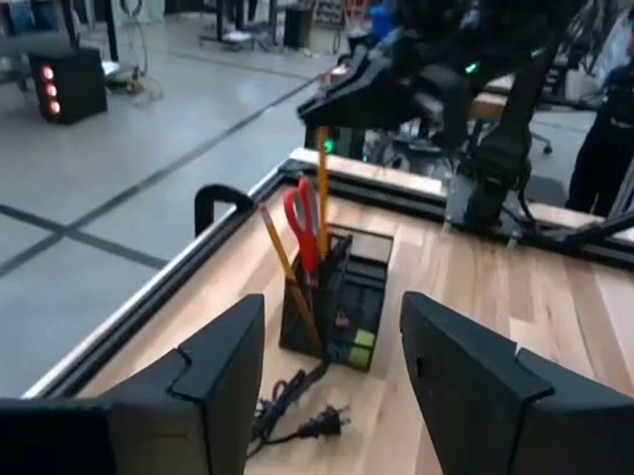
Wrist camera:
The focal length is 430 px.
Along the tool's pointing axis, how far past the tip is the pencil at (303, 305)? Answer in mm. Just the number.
300
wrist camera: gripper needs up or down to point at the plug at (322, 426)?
down
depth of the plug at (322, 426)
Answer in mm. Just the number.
386
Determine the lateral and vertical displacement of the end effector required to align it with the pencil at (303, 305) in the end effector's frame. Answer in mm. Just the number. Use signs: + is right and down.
(-9, 160)
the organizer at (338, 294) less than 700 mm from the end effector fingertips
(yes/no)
Yes.
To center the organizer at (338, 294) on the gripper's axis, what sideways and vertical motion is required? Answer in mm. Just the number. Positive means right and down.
(30, 161)
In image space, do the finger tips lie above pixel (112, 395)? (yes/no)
Yes.
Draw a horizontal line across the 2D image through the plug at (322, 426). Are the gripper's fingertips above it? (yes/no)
Yes.
